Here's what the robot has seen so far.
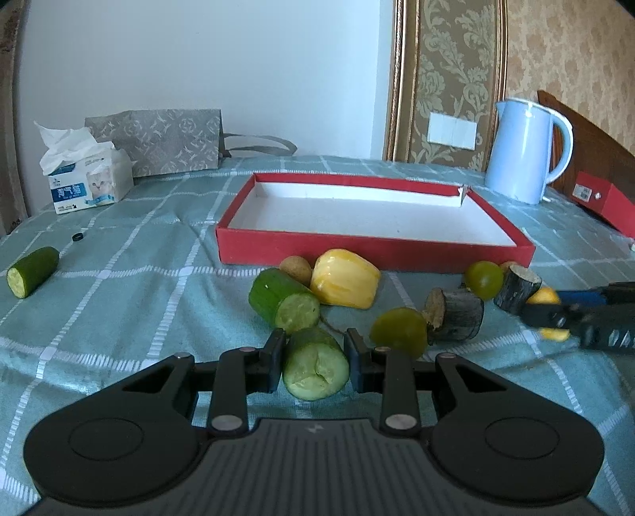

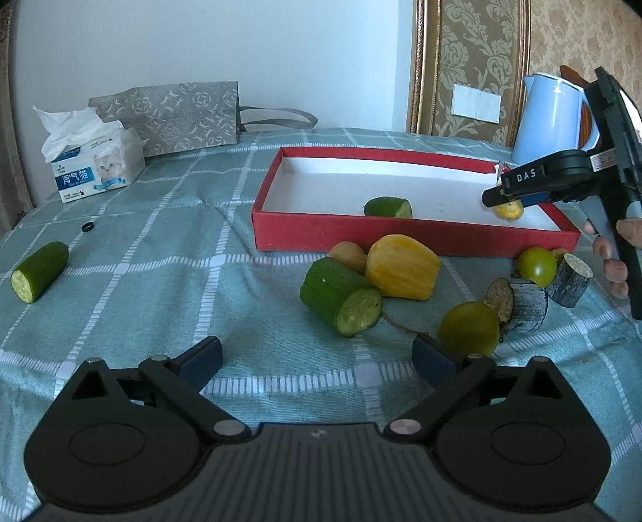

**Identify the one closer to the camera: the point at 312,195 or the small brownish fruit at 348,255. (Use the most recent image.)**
the small brownish fruit at 348,255

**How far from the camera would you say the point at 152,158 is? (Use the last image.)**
17.8 in

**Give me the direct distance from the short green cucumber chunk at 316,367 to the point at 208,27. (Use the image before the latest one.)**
35.0 in

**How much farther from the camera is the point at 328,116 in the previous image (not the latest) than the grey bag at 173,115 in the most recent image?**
13.7 in

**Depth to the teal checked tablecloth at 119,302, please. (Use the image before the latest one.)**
7.8 in

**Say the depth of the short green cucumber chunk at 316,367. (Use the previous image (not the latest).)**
4.8 in

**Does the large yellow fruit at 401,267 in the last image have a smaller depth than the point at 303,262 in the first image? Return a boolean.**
true

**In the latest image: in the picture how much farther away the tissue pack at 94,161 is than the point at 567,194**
5.3 in

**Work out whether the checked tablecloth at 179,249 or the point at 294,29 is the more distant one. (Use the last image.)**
the point at 294,29

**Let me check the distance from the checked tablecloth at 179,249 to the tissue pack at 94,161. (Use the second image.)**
10.0 in

